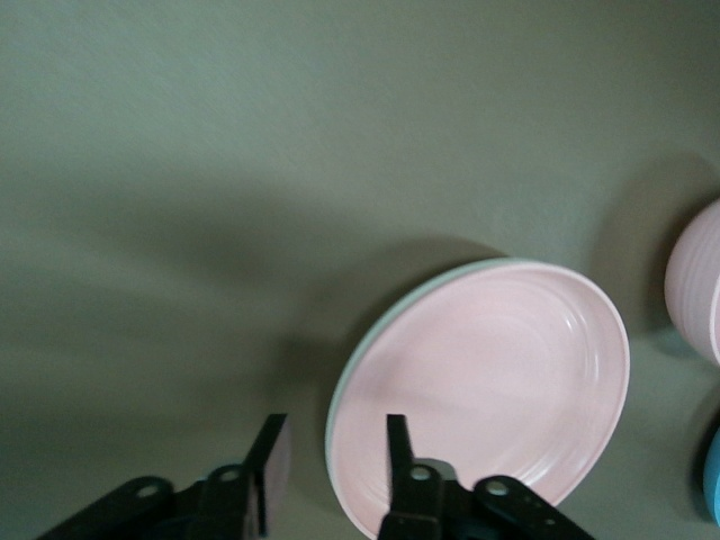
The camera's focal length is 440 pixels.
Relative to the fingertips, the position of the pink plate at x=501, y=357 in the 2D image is higher.
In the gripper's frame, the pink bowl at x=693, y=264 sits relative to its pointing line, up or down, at 58 millimeters up.
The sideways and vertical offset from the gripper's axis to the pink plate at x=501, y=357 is 96 millimeters to the right and 1 millimeter up.
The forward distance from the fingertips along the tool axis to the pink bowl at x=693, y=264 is 121 millimeters.
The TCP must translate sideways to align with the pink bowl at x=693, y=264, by 223 millimeters to the right.
